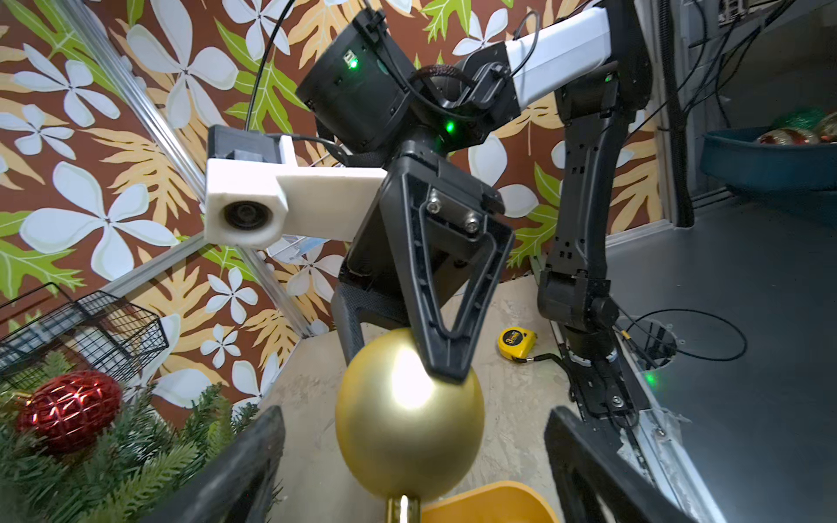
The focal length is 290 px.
Does the TCP fall short of the red bauble at <68, 411> after 200 mm along its heading? no
Gripper-to-gold bauble at <408, 420> alignment offset, please. Roughly is fine. 3 mm left / 5 mm up
In which lateral direction, left or right, does the red bauble at <68, 411> sit relative to the gripper? left
